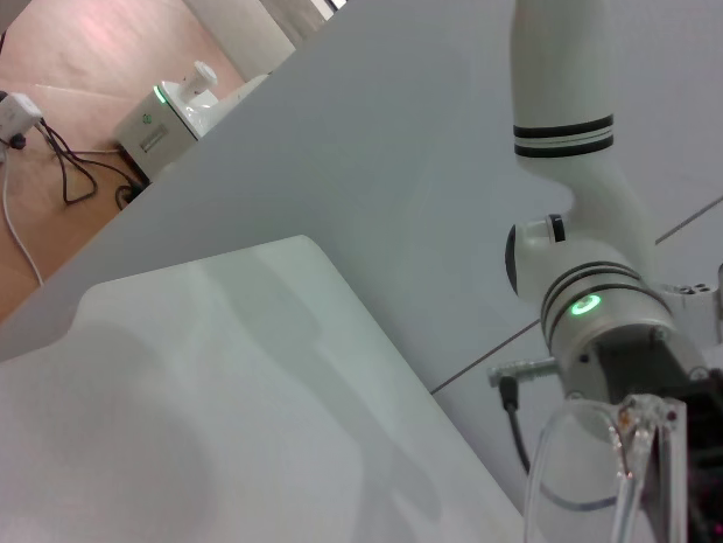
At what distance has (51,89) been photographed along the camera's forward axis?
66.35 inches

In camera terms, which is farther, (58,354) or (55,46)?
(55,46)

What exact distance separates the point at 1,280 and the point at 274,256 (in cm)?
81.1

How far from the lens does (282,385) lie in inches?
19.20

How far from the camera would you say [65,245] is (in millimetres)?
1402

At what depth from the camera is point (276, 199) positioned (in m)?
0.74

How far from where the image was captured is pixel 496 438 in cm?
72.8

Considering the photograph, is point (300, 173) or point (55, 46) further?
point (55, 46)

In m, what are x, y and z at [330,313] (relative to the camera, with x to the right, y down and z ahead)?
(-0.028, 0.038, 0.639)

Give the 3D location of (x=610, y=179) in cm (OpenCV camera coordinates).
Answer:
(16.0, -5.9, 45.6)

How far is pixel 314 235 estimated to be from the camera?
2.403 feet

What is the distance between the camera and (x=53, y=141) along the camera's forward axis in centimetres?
156.6

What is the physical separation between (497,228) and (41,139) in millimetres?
1209

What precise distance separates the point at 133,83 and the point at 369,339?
163.7 centimetres

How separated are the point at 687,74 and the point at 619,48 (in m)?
0.06

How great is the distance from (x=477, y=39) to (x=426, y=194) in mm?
150

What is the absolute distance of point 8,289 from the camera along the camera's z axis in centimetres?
122.2

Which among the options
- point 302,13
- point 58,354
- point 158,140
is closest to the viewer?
point 58,354

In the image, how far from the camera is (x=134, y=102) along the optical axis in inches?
78.58

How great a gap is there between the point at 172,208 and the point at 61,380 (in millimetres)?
462

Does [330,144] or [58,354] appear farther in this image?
[330,144]

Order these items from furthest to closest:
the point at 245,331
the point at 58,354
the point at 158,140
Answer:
the point at 158,140, the point at 245,331, the point at 58,354

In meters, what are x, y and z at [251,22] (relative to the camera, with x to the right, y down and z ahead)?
(-0.464, -1.048, 3.016)
